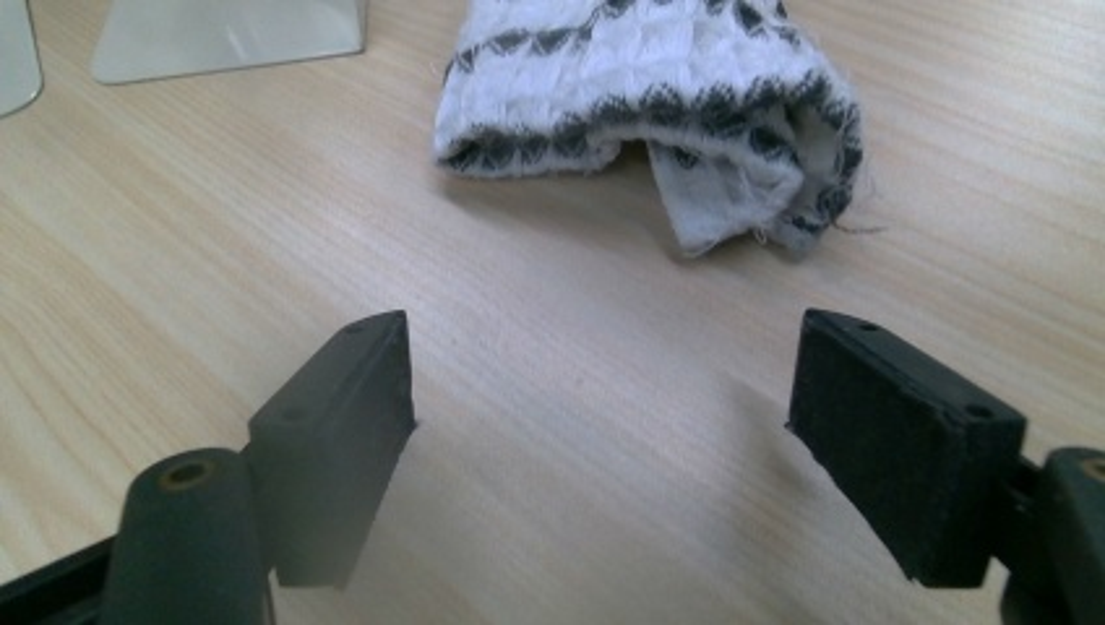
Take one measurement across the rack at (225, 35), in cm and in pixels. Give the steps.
True size ≈ 8.6 cm
Opposite edges: (97, 41), (363, 41)
Size in pixels = 363 - 97 = 266 px
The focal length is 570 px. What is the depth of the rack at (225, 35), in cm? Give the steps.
Distance from the camera = focal length × true size / size in pixels = 570 × 8.6 / 266 = 18.4 cm
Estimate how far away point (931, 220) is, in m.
0.137
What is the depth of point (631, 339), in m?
0.126
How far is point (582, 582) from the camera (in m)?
0.105
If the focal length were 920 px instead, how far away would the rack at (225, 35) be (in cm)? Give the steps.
Distance from the camera = focal length × true size / size in pixels = 920 × 8.6 / 266 = 29.7 cm
